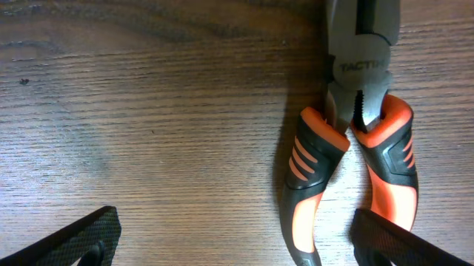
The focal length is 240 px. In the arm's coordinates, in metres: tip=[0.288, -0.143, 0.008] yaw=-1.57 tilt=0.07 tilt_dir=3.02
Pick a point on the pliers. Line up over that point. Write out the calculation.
Pliers: pixel (363, 21)
Spot straight below the gripper: (235, 187)
Error right in the picture ≈ 0.034 m
Error up in the picture ≈ 0.072 m
Picture right, in the arm's axes = (cos(yaw), sin(yaw)) = (cos(-1.57), sin(-1.57)) = (0.001, -1.000)
Picture up, in the arm's axes = (-sin(yaw), cos(yaw)) = (1.000, 0.001)
Move = error right × picture right + error up × picture up = 0.034 × (0.001, -1.000) + 0.072 × (1.000, 0.001) = (0.072, -0.034) m
New position = tip + move = (0.288, -0.143) + (0.072, -0.034) = (0.360, -0.177) m
Distance to move = √(0.072² + (-0.034)²) = 0.080 m
Lined up before the move (within 0.02 m)? 0.080 ≥ 0.02, so no
